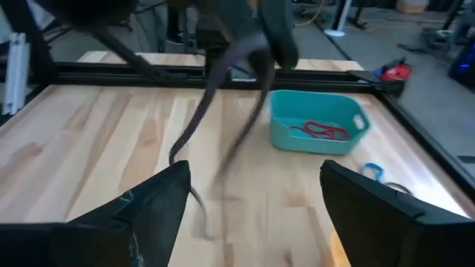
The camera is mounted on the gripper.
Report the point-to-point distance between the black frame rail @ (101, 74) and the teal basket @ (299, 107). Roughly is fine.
428 mm.

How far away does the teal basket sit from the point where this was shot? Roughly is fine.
444 mm.

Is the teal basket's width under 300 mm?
Yep.

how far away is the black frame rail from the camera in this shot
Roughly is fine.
527 mm.

